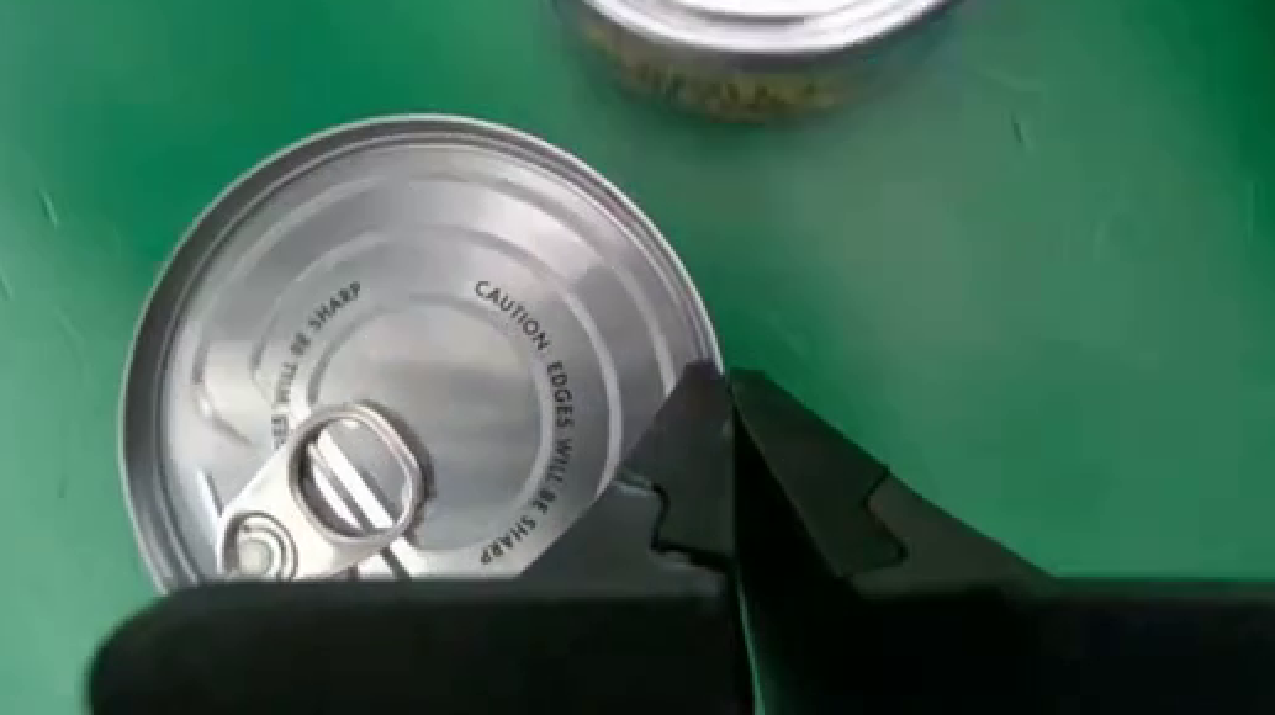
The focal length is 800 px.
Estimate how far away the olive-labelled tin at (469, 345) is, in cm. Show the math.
Physical span ≈ 8.2 cm
Edges: (131, 358), (715, 336)
Span in pixels = √((715 - 131)² + (358 - 336)²) = 584 px
Depth = focal length · physical span / span in pixels = 800 · 8.2 / 584 = 11.2 cm
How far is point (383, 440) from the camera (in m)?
0.109
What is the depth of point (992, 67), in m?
0.126
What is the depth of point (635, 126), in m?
0.131
